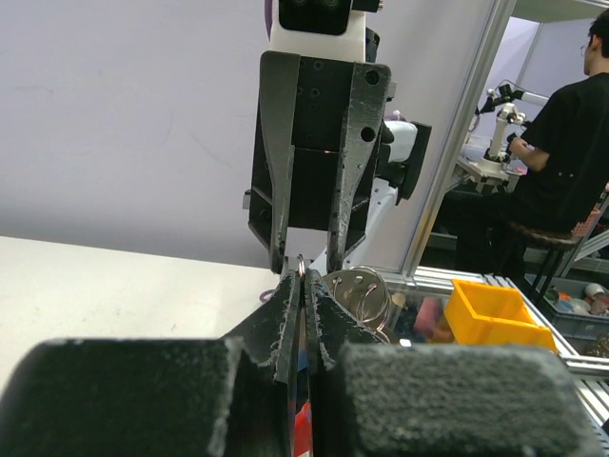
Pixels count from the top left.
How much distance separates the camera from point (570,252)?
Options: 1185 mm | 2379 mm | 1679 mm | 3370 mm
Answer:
2379 mm
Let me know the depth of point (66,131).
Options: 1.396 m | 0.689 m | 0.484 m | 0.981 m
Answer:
0.689 m
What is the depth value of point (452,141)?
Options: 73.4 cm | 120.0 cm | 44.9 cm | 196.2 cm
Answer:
73.4 cm
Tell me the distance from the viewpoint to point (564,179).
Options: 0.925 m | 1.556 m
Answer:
1.556 m
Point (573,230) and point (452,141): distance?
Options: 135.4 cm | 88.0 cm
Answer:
135.4 cm
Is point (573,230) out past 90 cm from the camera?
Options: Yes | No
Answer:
Yes
